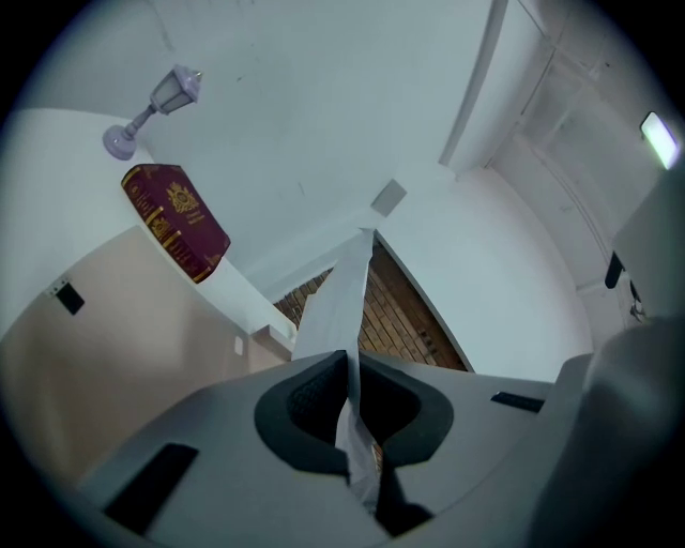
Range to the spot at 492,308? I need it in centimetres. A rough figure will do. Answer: approximately 79 centimetres
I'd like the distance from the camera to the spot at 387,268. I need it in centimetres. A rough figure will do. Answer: approximately 107 centimetres
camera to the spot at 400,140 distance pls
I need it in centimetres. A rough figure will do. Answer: approximately 63 centimetres
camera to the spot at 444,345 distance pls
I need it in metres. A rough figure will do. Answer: approximately 0.89 metres
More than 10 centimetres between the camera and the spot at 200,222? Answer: yes
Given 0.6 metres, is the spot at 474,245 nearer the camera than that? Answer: no
